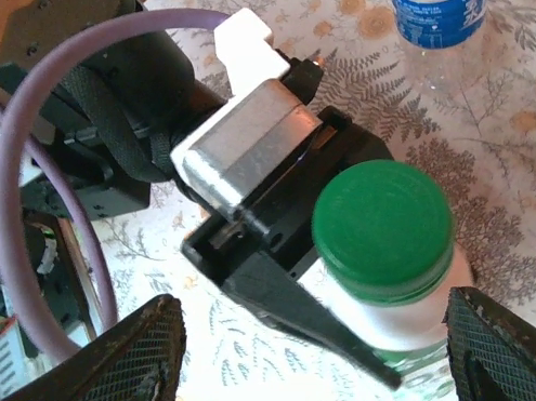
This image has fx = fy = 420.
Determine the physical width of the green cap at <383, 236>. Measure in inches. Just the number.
1.5
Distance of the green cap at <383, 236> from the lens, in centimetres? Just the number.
11.5
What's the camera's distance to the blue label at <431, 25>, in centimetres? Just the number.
27.5
